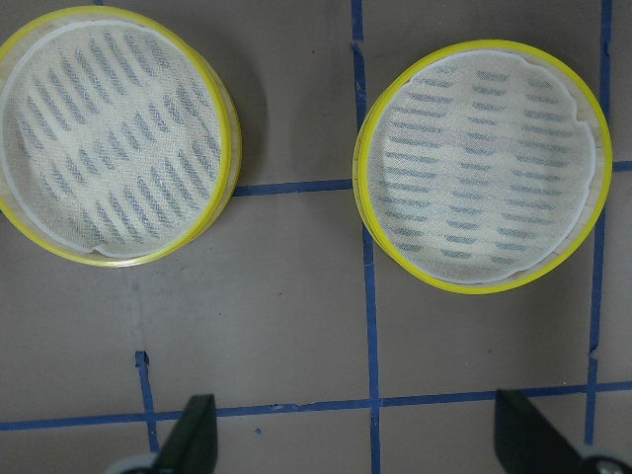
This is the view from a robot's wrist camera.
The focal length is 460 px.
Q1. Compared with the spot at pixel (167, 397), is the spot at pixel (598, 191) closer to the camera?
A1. Yes

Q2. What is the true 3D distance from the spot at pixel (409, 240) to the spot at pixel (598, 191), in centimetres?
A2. 17.1 centimetres

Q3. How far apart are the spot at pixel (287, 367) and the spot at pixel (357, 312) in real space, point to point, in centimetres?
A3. 9.7 centimetres

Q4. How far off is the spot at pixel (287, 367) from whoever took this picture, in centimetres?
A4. 49.3 centimetres

